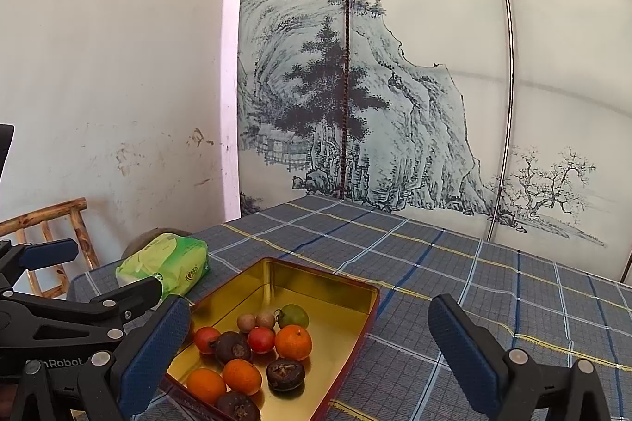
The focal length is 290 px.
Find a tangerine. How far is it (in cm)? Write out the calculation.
Position in the image: (294, 343)
Edge pixels: (274, 338), (312, 346)
Size in the image = sqrt((312 - 274)^2 + (346 - 338)^2) = 39 px
True size: about 4.0 cm
Depth = focal length * true size / size in the image = 290 * 4.0 / 39 = 29.7 cm
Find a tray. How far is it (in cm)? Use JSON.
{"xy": [340, 305], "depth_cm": 37.9}
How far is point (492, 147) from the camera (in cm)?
64.3
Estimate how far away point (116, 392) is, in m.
0.052
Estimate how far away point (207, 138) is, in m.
1.119
